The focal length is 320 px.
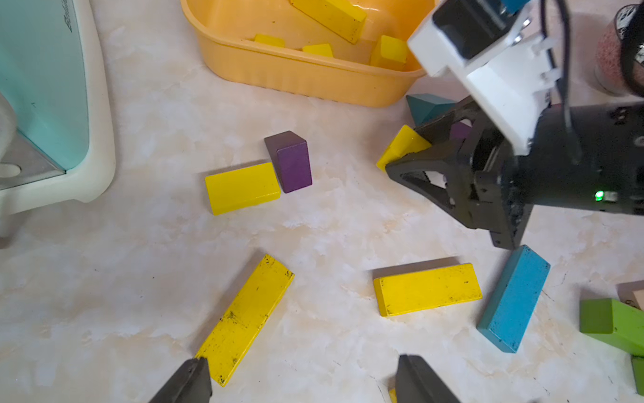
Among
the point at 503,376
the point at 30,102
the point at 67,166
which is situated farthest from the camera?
the point at 503,376

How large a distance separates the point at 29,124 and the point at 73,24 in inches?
5.08

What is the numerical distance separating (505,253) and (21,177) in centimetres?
40.7

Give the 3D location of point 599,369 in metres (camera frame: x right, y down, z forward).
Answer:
(0.248, 0.142, 0.304)

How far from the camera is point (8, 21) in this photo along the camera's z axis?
0.499 ft

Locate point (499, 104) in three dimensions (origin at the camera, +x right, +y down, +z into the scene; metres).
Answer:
(0.097, -0.050, 0.182)

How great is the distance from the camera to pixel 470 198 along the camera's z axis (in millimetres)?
218

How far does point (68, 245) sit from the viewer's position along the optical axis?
23.7cm

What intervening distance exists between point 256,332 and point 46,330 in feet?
0.50

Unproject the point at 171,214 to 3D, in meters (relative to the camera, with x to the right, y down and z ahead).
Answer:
(-0.129, 0.010, 0.263)

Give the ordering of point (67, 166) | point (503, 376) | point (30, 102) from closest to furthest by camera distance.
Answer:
point (30, 102), point (67, 166), point (503, 376)

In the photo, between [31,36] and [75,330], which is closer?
[31,36]

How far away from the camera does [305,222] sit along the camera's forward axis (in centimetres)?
28.8

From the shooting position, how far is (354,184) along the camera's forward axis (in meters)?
0.31

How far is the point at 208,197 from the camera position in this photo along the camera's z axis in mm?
275

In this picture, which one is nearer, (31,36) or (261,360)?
(31,36)

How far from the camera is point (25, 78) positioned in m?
0.16

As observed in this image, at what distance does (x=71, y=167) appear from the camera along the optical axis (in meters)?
0.22

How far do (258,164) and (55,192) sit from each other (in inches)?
6.23

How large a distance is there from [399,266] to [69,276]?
0.894 feet

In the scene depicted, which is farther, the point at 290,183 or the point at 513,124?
the point at 290,183

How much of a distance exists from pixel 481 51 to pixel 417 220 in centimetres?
17.0

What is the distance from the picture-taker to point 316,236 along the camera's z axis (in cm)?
28.6
